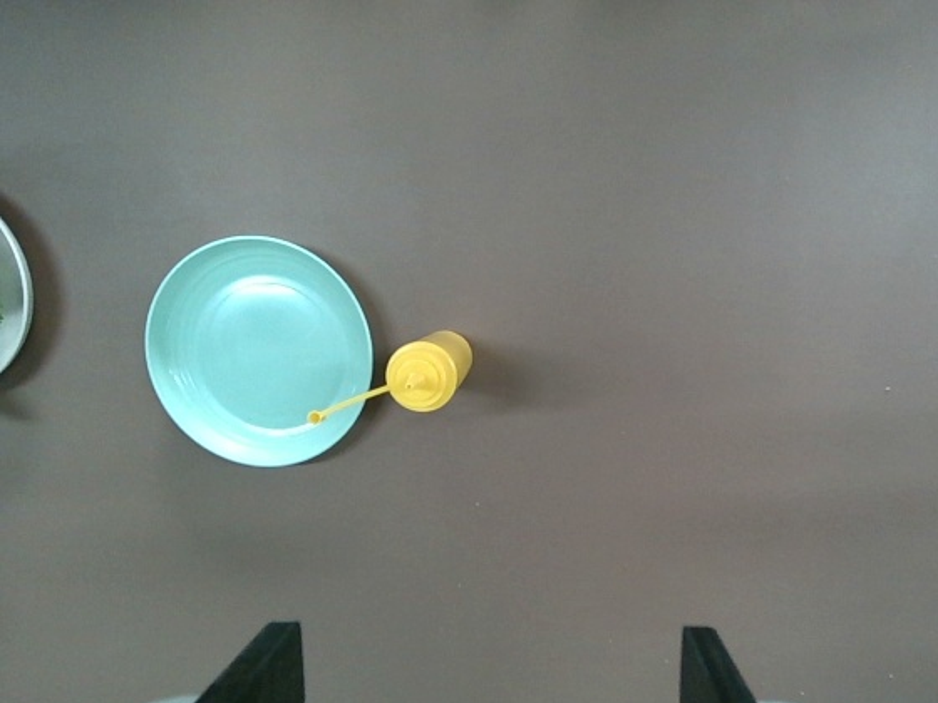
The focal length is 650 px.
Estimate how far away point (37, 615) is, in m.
0.63
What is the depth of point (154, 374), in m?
0.56
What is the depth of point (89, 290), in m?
0.57
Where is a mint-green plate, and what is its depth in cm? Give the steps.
Location: (258, 338)
Opposite edges: (259, 236), (259, 466)
Size in the image = 466 - 236 = 230 px
Real size ≈ 19.9 cm
Distance = focal length * real size / size in the image = 650 * 19.9 / 230 = 56.2 cm
